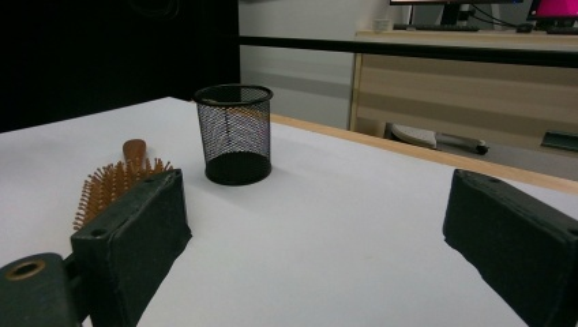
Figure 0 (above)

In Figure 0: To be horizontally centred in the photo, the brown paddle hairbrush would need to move right.
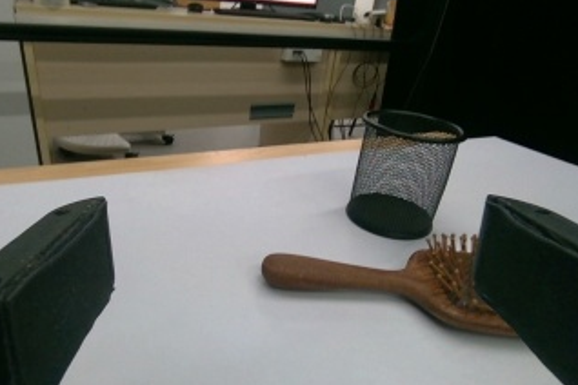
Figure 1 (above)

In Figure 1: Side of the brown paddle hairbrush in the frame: right.
